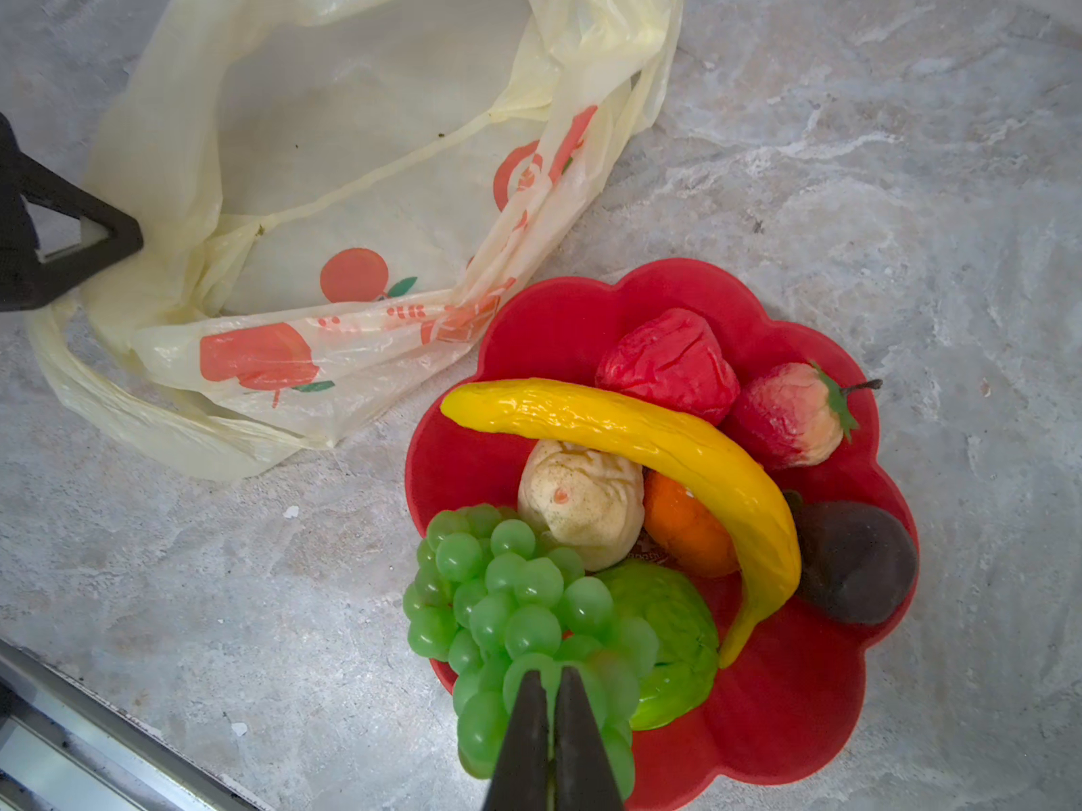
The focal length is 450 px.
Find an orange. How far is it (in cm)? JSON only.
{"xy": [685, 526], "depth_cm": 22.9}
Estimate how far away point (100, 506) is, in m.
0.273
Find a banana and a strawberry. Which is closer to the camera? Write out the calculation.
Banana: pixel (665, 443), depth ~ 19.7 cm
Strawberry: pixel (788, 414), depth ~ 22.5 cm
Depths: 19.7 < 22.5
Closer to the camera: banana
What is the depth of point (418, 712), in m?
0.254
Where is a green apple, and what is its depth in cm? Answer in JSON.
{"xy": [676, 632], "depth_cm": 20.6}
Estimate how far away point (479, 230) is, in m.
0.314
